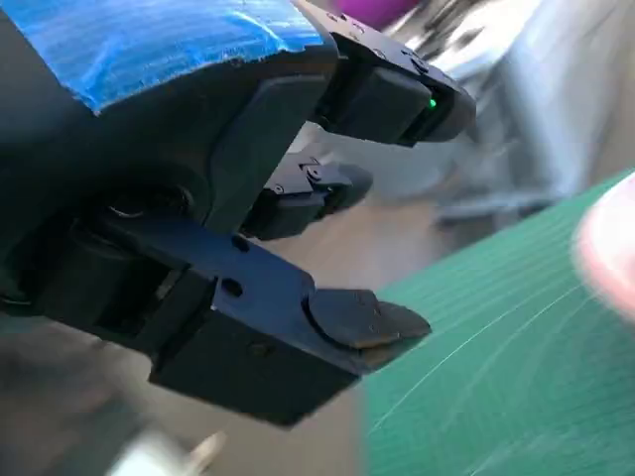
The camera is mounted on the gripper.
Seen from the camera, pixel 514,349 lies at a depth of 339 mm.
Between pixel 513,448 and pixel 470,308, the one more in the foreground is pixel 513,448.
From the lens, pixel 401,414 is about 352 mm away.
